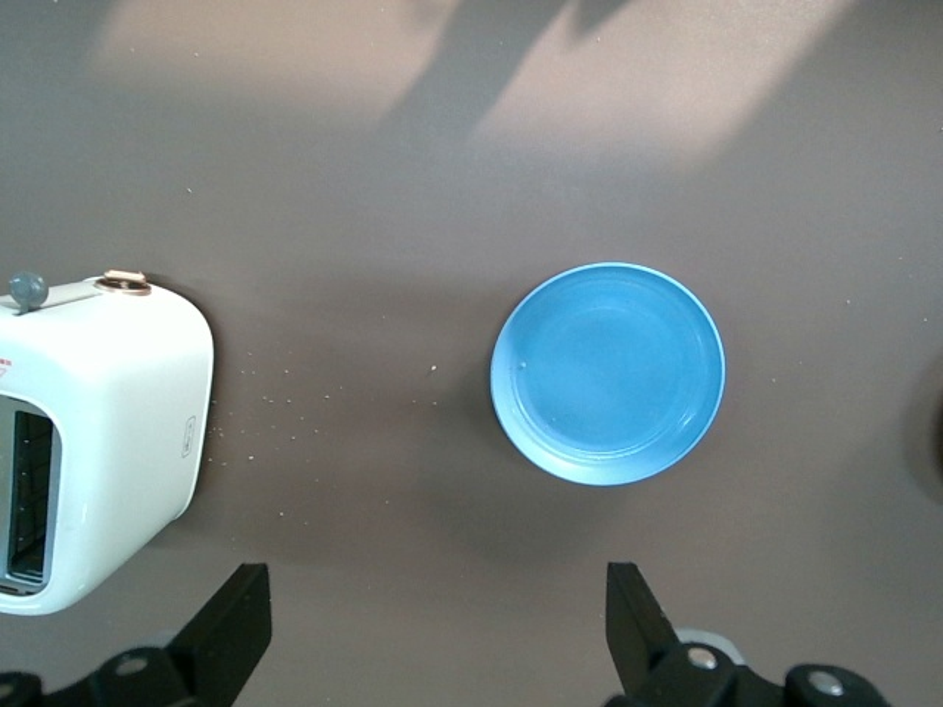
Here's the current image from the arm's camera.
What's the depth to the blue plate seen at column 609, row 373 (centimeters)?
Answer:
50.6 cm
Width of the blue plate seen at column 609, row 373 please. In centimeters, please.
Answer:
20.0 cm
